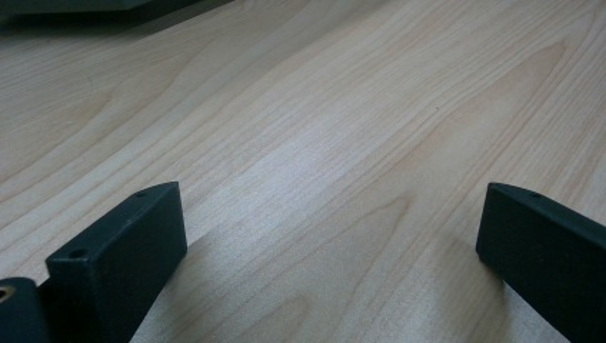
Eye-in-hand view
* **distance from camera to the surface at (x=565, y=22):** 7.0 inches
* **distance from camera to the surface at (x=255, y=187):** 4.4 inches
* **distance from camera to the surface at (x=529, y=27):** 6.8 inches
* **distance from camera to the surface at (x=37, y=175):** 4.5 inches
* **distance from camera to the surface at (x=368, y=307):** 3.4 inches
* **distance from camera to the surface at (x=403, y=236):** 3.9 inches
